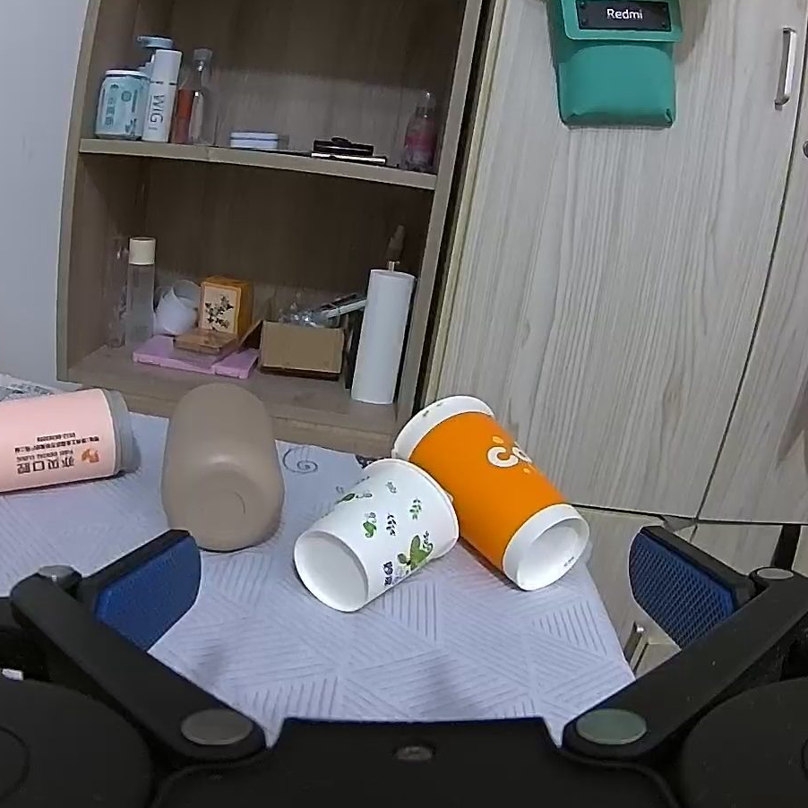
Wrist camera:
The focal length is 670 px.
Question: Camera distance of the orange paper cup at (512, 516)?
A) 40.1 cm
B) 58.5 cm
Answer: A

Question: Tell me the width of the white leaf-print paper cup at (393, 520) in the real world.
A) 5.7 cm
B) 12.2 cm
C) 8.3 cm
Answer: A

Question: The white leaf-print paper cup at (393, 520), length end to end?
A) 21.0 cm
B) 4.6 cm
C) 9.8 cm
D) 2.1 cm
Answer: C

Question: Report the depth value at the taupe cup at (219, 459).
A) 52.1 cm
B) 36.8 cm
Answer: B

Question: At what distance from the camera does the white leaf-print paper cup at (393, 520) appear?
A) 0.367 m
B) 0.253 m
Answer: A

